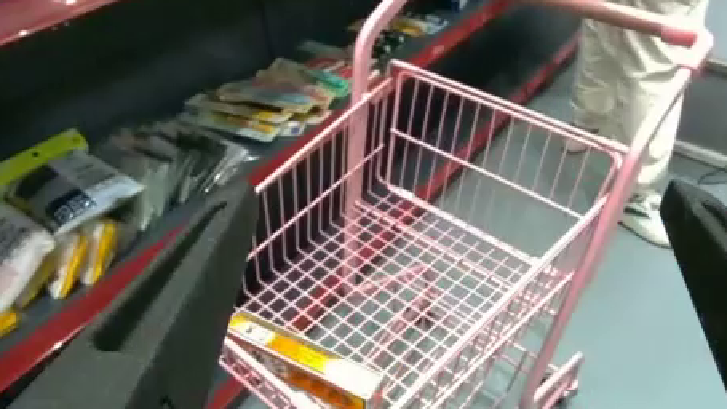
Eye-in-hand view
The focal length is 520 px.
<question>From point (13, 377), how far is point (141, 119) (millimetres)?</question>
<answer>563 millimetres</answer>
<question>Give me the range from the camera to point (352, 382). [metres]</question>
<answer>0.556 metres</answer>
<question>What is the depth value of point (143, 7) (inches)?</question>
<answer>43.4 inches</answer>
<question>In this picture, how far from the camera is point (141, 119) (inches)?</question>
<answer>46.5 inches</answer>
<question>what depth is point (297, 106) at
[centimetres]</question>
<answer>117.5 centimetres</answer>
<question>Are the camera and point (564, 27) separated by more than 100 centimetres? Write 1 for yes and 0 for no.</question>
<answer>1</answer>
